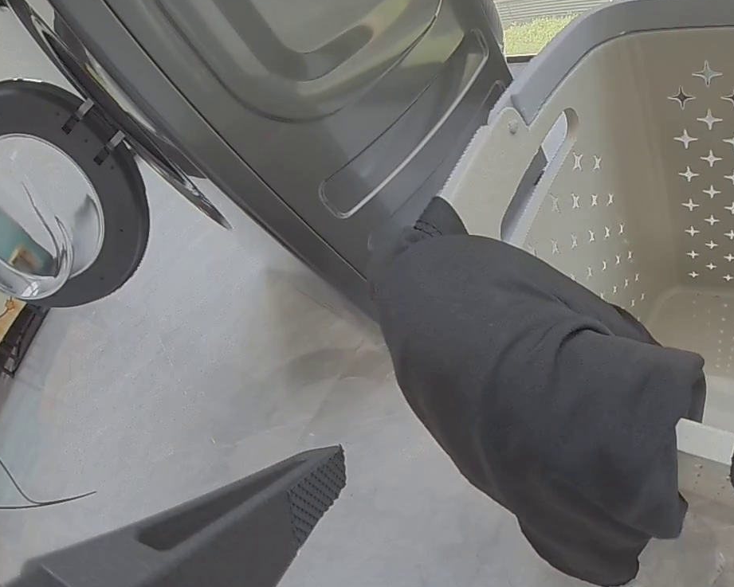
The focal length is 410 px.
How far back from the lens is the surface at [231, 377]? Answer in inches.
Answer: 34.7
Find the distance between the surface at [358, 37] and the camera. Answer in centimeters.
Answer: 37.3
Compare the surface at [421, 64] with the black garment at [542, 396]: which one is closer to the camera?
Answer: black garment at [542, 396]
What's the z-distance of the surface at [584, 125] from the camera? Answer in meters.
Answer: 0.236
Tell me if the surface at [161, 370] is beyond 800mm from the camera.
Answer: yes
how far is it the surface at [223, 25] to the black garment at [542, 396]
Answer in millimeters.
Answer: 356
